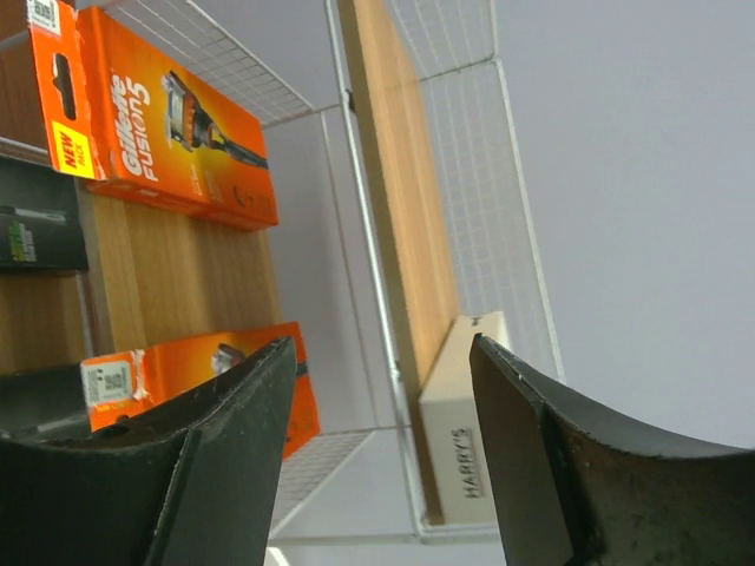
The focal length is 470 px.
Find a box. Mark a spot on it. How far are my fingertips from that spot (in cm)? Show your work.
Where the fingertips would meet: pixel (382, 346), depth ≈ 14.9 cm
Box: pixel (135, 124), depth ≈ 26.5 cm
Ahead = object depth − fingertip depth = 26.5 − 14.9 = 11.6 cm
Right of the fingertips ≈ -14.4 cm
Down from the fingertips ≈ -11.4 cm
Distance = √(ahead² + right² + down²) = √(11.6² + (-14.4)² + (-11.4)²) = 21.7 cm
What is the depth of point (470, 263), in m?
0.39
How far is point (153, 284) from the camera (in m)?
0.28
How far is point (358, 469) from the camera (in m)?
0.51
